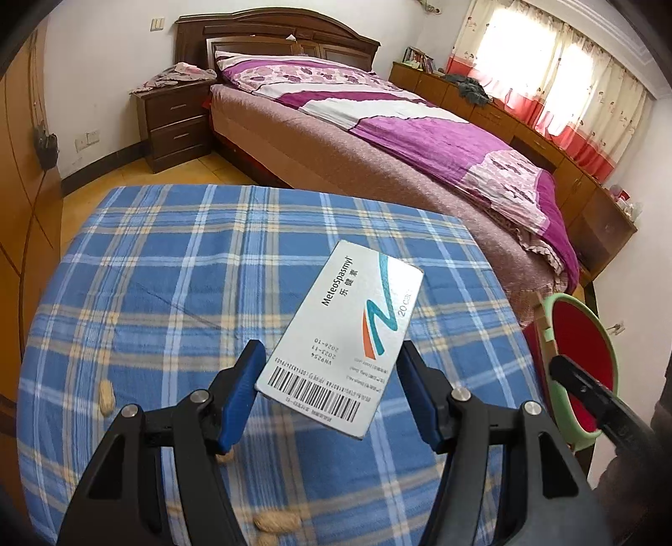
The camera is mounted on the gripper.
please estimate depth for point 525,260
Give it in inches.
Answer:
It's 22.5 inches away.
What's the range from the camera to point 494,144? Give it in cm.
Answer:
It's about 130.6 centimetres away.
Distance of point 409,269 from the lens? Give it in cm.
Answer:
About 12.9 centimetres.
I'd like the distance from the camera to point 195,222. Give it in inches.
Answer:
It's 10.2 inches away.
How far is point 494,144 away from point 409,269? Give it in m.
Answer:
Around 1.754 metres.
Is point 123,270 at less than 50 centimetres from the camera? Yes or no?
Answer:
yes
